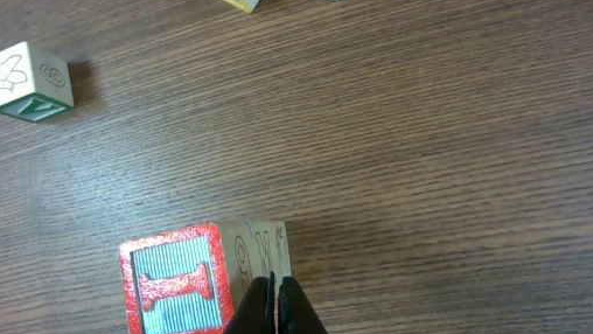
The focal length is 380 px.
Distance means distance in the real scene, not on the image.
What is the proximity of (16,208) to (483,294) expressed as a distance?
0.250 meters

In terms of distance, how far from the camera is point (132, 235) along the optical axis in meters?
0.199

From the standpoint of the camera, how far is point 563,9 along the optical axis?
0.179 metres

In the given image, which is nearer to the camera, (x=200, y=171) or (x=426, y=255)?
(x=426, y=255)

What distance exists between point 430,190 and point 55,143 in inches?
8.17

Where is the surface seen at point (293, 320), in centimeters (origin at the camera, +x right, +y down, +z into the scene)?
(-0.1, 2.8, 6.9)

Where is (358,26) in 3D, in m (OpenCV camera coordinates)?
(0.032, -0.072, 0.193)

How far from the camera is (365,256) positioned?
0.179 metres

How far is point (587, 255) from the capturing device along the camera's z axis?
166 mm

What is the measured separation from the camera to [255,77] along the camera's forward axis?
0.199m

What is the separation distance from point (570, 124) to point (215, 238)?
0.165 m

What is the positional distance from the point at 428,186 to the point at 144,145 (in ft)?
0.488

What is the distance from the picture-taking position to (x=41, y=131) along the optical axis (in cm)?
21.6

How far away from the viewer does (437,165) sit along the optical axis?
17.9cm

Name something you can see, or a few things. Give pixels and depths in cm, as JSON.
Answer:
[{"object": "tower", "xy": [176, 293], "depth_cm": 9.7}]

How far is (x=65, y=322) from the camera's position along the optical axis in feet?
0.650
